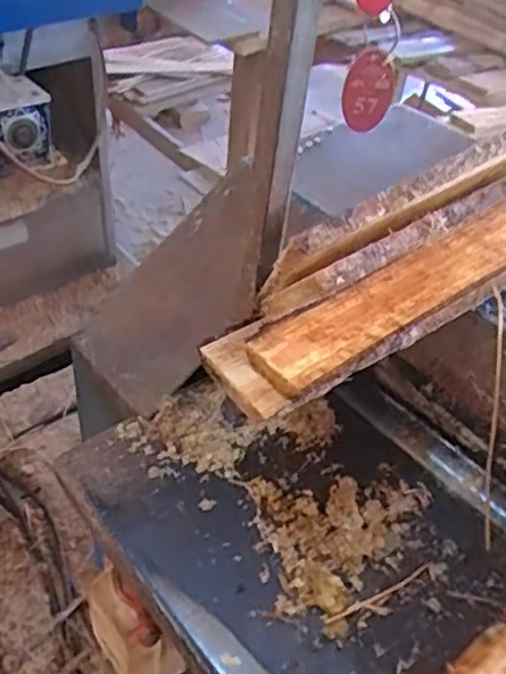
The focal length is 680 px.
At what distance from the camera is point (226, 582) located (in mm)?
467

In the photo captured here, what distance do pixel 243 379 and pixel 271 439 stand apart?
14.8cm

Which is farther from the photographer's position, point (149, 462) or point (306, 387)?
point (149, 462)

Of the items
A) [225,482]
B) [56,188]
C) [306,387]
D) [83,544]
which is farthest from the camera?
[56,188]

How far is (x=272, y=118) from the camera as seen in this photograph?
39.5cm

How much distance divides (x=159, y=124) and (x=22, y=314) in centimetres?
101.9

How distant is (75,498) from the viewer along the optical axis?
0.516m

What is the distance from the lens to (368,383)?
61.0cm

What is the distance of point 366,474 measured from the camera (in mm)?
540

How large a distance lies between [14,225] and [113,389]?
1.149m

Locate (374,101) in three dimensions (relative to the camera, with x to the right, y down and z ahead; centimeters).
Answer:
(7.1, -13.8, 39.9)

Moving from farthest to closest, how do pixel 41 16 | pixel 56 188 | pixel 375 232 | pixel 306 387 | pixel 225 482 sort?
pixel 56 188, pixel 41 16, pixel 225 482, pixel 375 232, pixel 306 387

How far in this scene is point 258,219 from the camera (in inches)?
17.27

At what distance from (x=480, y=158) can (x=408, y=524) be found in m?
0.276

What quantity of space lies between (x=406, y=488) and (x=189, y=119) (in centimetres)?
217.6

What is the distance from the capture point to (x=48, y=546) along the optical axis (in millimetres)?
1350

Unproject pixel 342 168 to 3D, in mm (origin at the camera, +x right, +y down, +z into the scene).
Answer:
(87, -163, 661)

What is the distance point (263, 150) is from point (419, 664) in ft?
1.097

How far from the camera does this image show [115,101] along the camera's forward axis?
205.7cm

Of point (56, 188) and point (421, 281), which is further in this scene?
point (56, 188)

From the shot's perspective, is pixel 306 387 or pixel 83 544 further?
pixel 83 544

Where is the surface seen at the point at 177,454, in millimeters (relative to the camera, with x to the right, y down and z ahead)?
(-60, 93, 541)

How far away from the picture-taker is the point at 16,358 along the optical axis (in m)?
1.680
